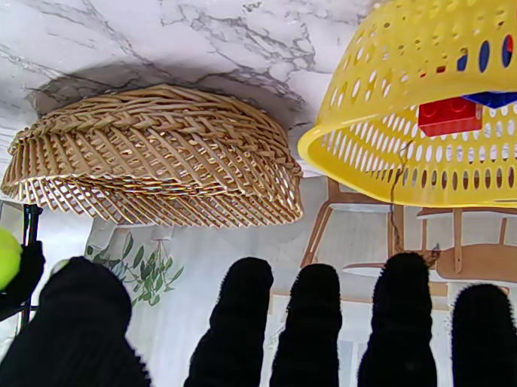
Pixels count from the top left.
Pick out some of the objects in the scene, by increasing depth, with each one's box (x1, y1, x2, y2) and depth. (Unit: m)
1. red toy block: [418, 97, 482, 136]; 0.227 m
2. wicker basket: [2, 85, 303, 227]; 0.267 m
3. wooden chair: [301, 178, 404, 267]; 0.783 m
4. green potted plant: [87, 234, 184, 306]; 0.980 m

